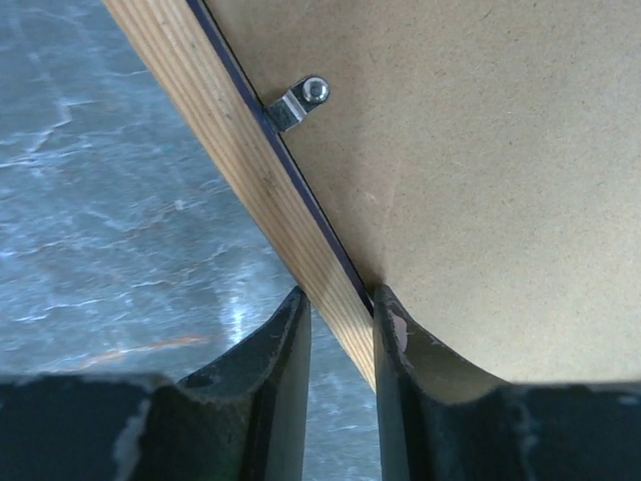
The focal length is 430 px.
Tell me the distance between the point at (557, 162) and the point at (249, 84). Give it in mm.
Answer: I get 95 mm.
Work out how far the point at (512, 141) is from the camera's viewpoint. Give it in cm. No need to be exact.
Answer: Roughly 13 cm from the viewpoint.
